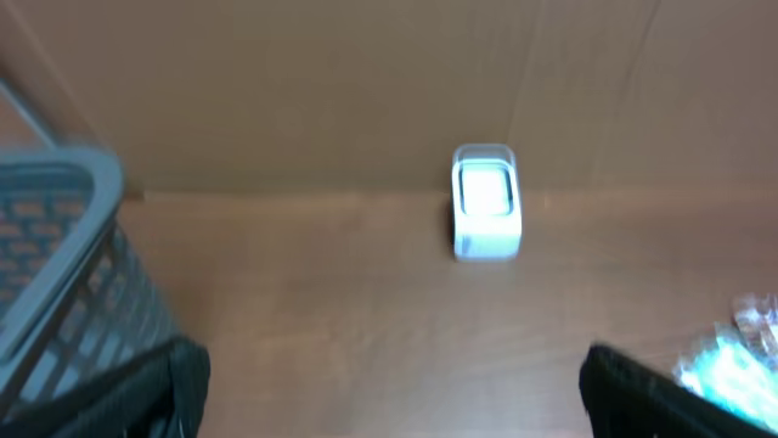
[request] How distant is the grey basket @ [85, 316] from the gripper fingertips?
[reply] about 258 millimetres
